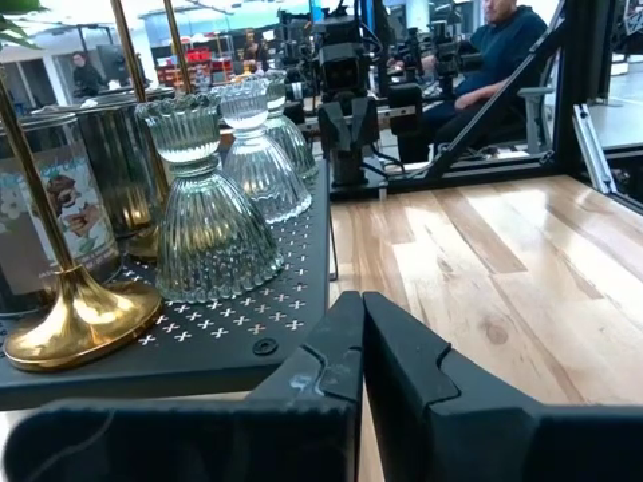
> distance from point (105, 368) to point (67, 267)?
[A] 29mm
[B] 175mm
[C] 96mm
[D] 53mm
[D]
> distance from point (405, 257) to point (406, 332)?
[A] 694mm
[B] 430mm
[B]
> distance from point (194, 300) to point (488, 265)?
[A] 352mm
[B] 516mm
[A]
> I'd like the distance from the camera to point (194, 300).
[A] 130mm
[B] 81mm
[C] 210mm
[C]
